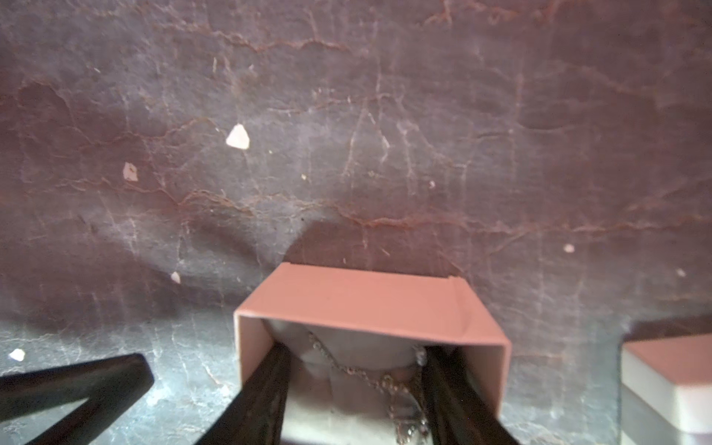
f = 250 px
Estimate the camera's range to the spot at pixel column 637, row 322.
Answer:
Approx. 9.2 centimeters
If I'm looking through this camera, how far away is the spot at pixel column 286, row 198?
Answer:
Approx. 9.6 centimeters
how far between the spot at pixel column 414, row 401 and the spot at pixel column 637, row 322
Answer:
Approx. 8.7 centimeters
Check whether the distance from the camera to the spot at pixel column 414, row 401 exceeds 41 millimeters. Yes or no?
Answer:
Yes
